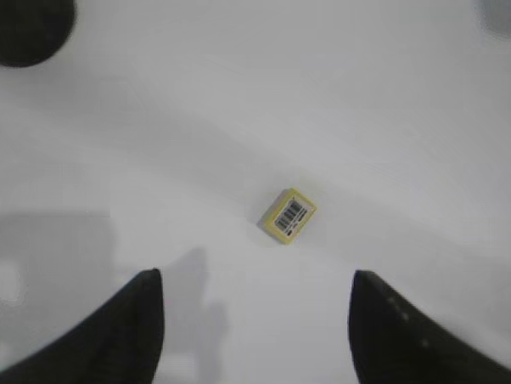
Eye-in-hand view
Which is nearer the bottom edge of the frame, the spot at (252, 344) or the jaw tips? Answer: the spot at (252, 344)
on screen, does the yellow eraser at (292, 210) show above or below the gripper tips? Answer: above
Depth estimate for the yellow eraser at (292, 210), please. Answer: 10.4 inches
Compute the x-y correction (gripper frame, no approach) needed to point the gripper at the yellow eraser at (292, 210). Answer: 1.0 inches right, 1.4 inches down
